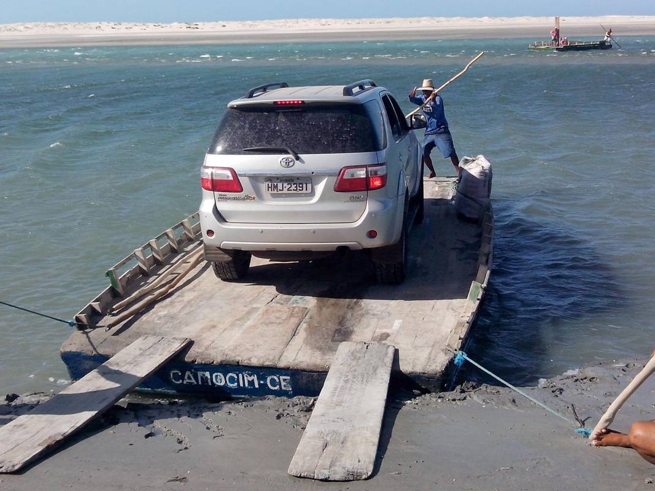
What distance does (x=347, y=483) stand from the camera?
4326mm

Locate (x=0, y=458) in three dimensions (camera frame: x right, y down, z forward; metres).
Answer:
(-2.03, 1.33, 4.53)

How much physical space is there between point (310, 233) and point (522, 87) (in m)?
29.6

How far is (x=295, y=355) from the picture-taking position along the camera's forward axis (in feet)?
19.1

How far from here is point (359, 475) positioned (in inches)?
172

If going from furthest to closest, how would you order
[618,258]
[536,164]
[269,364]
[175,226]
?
[536,164] → [618,258] → [175,226] → [269,364]

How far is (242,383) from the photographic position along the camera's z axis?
5.78 meters

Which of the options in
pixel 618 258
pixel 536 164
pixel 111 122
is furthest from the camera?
pixel 111 122

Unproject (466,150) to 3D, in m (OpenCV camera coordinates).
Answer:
(3.47, -2.38, 18.70)

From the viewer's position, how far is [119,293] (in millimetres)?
7089

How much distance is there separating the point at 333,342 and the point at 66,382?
2.91 meters

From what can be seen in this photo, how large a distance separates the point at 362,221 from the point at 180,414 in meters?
2.24

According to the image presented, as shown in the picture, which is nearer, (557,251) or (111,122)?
(557,251)

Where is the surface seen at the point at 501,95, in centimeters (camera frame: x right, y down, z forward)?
(701, -607, 3039)

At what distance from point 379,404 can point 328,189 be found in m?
2.08

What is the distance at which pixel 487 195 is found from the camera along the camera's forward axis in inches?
365

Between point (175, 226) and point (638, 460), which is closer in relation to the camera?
point (638, 460)

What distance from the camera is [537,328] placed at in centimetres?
808

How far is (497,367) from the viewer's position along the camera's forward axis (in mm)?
7063

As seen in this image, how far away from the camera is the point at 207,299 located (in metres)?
7.02

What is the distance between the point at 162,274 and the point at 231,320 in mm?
1511

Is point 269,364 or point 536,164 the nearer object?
point 269,364

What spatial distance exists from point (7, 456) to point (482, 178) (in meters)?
6.51
